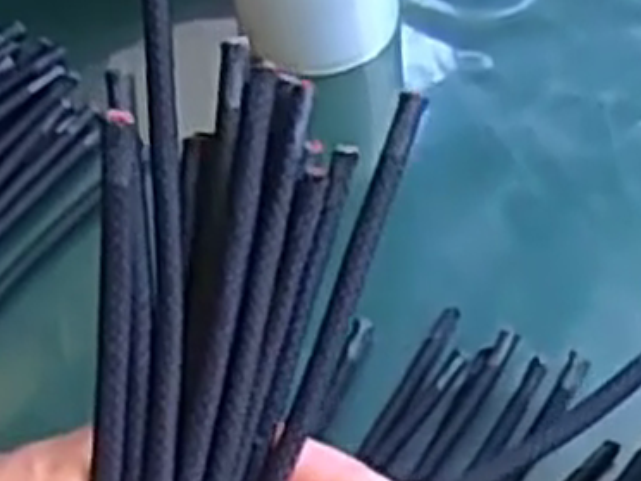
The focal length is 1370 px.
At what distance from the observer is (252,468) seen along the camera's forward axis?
0.213 m

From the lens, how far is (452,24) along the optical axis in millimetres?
392

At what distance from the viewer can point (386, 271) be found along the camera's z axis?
334mm

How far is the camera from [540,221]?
34.2cm

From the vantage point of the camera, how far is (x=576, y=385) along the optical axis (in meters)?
0.309

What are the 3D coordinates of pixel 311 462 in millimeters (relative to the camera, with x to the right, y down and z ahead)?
(-1, 36, 219)

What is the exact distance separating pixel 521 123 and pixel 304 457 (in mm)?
168

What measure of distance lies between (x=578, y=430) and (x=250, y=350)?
11.7 cm

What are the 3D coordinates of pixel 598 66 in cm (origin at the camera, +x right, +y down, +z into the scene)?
(7.7, -4.8, 37.6)

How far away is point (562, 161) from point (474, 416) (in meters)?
0.083

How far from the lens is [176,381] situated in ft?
0.680

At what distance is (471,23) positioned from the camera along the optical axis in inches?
15.45

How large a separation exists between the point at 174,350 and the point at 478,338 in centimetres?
12.5

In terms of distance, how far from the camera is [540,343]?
1.036 ft

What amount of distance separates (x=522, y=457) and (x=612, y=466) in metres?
0.020

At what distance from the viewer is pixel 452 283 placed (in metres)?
0.331

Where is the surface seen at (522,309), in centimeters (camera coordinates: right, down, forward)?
(4.8, 1.6, 32.3)

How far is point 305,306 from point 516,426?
0.337 ft
